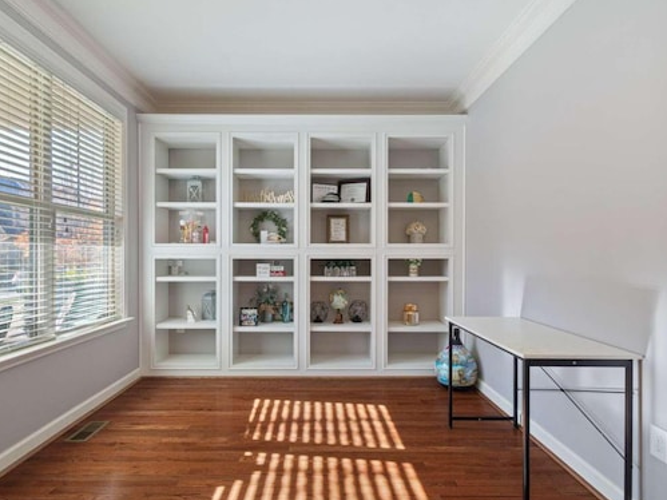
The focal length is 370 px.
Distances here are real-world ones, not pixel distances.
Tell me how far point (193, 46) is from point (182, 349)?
8.94 ft

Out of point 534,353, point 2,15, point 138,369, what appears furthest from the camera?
point 138,369

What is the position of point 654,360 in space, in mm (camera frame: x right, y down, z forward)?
(1276, 442, 1518)

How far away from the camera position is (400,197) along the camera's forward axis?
3762 millimetres

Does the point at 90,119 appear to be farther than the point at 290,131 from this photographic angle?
No

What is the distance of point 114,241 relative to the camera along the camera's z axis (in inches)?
117

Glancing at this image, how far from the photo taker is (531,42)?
2365 mm

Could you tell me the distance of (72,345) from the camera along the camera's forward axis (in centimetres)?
236

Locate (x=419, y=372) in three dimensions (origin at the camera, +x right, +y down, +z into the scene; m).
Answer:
(0.78, 1.12, 3.39)

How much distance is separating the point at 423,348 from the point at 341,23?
297 centimetres

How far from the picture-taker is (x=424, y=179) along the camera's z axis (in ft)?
12.4

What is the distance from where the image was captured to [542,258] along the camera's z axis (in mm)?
2228

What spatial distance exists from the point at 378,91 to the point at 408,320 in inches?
83.9

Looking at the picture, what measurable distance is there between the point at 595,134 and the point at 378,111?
2108 millimetres

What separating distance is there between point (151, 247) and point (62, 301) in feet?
3.44

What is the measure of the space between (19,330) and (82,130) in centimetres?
142

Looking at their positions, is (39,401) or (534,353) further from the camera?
(39,401)

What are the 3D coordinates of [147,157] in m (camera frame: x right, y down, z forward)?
(-1.70, -0.84, 3.30)

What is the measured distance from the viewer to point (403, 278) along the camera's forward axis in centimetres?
337

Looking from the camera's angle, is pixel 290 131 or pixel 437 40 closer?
pixel 437 40

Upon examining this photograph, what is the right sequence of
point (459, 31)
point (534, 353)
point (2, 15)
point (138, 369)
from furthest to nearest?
point (138, 369) → point (459, 31) → point (2, 15) → point (534, 353)

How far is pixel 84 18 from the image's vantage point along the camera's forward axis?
2.29m

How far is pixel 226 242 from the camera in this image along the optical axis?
3335 mm
